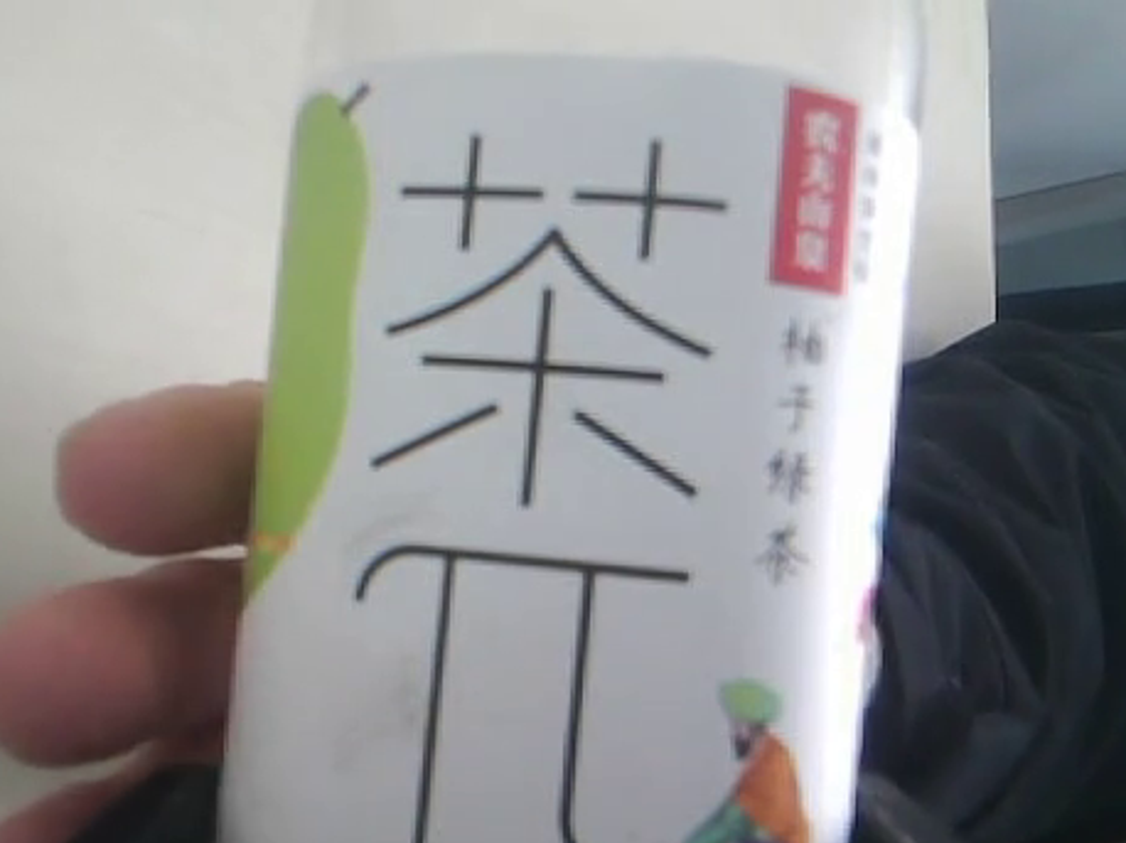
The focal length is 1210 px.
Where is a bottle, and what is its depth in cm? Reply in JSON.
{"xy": [559, 650], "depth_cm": 9.5}
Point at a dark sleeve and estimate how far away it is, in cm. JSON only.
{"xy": [1095, 595], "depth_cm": 33.6}
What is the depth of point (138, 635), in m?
0.116
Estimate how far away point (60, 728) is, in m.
0.112
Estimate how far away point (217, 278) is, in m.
0.239
